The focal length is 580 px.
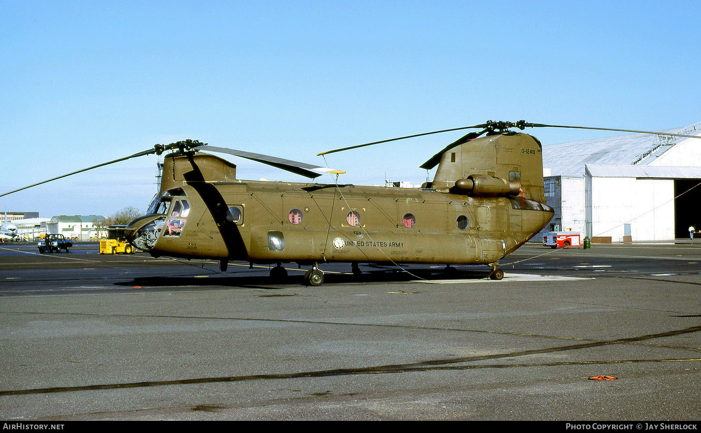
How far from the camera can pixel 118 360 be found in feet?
27.5

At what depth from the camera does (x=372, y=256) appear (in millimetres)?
21094

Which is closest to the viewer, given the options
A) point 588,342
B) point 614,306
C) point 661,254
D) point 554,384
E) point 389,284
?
point 554,384

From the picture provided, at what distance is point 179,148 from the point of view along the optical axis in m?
19.6

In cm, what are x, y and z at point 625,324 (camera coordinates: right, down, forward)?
(550, 215, 1157)

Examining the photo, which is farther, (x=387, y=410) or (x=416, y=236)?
(x=416, y=236)

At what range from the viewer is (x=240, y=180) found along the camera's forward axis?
827 inches

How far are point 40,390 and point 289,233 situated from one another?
13.8 m

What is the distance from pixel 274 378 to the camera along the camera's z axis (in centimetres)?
739

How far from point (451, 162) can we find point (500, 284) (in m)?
5.61

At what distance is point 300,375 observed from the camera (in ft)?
24.8

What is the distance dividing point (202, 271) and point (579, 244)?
4355 centimetres

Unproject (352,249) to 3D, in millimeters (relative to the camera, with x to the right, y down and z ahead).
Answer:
(76, 1208, 20953)

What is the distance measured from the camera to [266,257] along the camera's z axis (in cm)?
2028

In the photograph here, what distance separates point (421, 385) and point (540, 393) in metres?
1.38

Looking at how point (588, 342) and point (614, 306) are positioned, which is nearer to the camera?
point (588, 342)

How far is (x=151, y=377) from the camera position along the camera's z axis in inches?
293

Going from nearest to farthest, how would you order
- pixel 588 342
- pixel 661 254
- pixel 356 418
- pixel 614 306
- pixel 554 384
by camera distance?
pixel 356 418
pixel 554 384
pixel 588 342
pixel 614 306
pixel 661 254

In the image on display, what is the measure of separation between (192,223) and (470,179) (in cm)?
1080

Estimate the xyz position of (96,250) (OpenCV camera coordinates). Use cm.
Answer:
(-2762, 373, 6291)

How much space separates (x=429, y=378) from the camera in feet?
24.2

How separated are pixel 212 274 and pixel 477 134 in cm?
1313

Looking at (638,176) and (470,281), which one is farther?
(638,176)
